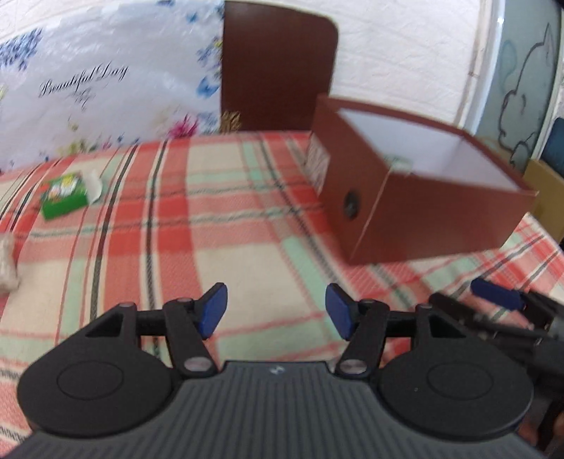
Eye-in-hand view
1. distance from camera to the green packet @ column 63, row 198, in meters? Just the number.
0.210
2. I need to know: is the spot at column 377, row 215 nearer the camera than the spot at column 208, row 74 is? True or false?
true
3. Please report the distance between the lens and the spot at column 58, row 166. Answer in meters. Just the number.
0.292
